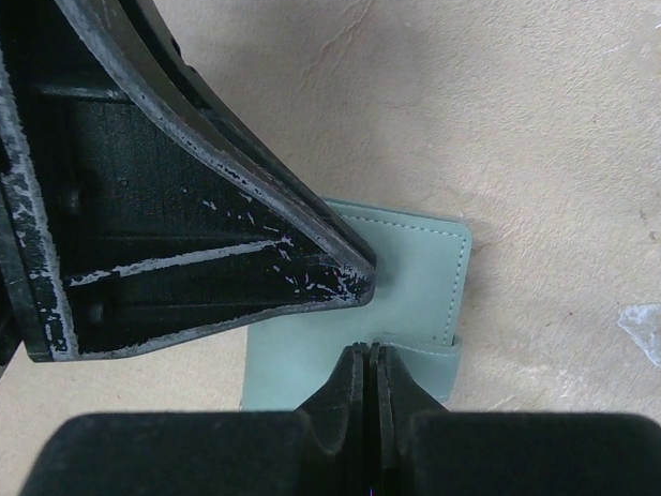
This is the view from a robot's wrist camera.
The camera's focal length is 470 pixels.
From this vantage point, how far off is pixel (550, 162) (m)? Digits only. 0.15
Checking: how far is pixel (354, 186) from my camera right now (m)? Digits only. 0.17
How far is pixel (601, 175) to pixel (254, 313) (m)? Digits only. 0.12
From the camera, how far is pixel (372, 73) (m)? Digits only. 0.16
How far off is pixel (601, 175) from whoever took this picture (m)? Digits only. 0.15
